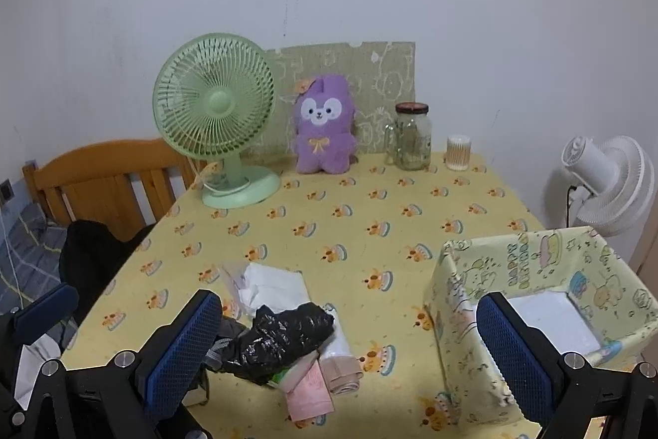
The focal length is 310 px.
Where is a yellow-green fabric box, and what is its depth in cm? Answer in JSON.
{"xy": [576, 261], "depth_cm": 28.5}
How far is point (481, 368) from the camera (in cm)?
16.3
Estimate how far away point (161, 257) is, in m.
0.431
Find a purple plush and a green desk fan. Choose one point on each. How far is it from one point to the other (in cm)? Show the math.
Purple plush: pixel (325, 108), depth ~ 63.7 cm
Green desk fan: pixel (214, 88), depth ~ 42.0 cm
Gap in the image plane ~ 16.0 cm
Depth gap = 63.7 - 42.0 = 21.7 cm
Distance = sqrt(gap in the image plane**2 + depth gap**2) = sqrt(16.0**2 + 21.7**2) = 27.0 cm
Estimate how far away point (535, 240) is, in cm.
27.3
